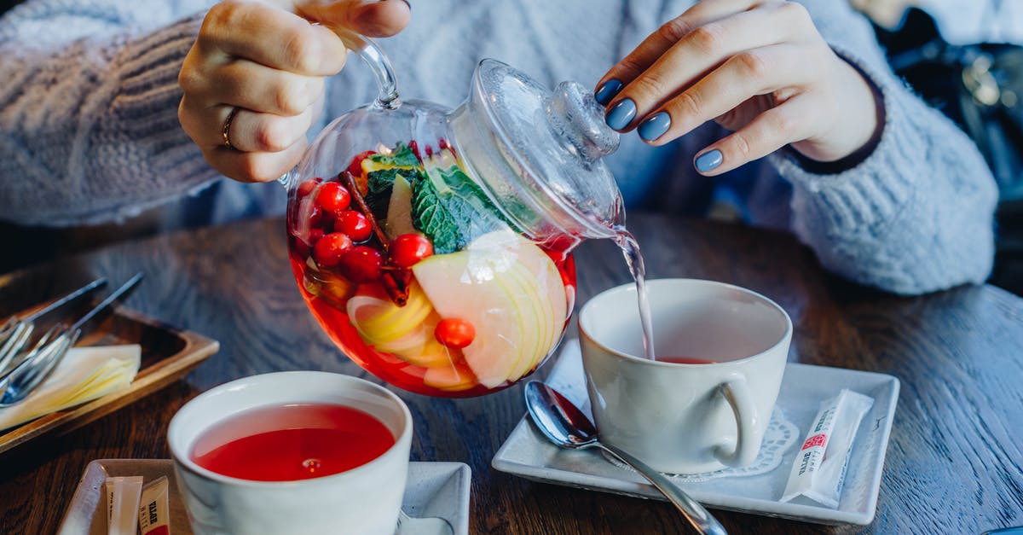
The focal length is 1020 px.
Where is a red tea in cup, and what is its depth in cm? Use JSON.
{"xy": [291, 443], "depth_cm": 41.2}
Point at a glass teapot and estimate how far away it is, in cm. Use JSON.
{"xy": [451, 228], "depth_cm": 43.8}
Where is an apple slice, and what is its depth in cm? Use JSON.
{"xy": [498, 302], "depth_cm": 44.3}
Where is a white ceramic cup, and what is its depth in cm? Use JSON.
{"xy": [685, 392], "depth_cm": 44.5}
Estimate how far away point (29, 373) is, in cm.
53.8
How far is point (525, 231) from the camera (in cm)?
45.0
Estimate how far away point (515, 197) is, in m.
0.44
